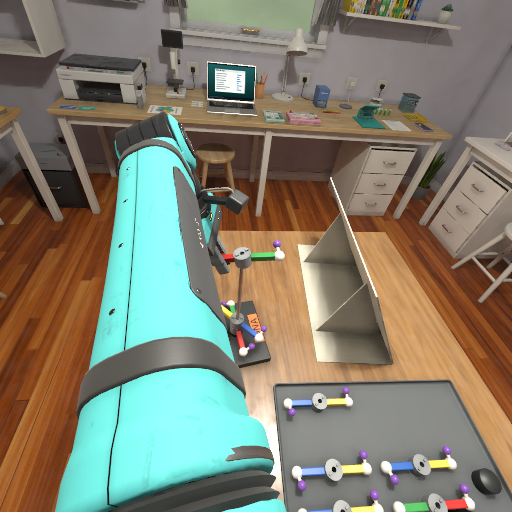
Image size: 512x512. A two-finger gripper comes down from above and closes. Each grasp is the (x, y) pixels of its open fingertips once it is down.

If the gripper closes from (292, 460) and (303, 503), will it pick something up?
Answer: No

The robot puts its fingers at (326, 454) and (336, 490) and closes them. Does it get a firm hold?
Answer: Yes

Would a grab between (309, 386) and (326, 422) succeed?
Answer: Yes

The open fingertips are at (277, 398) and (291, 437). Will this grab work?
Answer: No

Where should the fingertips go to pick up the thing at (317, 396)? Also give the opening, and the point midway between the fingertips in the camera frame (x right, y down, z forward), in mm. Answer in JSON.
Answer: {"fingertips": [[313, 391], [322, 417]], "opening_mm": 54, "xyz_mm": [133, 318, 602]}

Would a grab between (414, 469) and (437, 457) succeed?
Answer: No

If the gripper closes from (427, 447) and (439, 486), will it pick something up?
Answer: Yes

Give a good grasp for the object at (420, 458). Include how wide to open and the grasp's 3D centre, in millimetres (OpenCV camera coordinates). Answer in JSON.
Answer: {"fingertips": [[408, 449], [424, 484]], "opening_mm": 54, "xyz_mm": [309, 405, 540]}

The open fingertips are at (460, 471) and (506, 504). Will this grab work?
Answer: Yes

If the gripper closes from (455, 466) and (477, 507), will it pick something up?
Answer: No

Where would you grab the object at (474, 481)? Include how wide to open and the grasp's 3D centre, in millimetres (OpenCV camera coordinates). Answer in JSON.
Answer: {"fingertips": [[472, 463], [495, 503]], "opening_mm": 61, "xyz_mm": [433, 431, 533]}

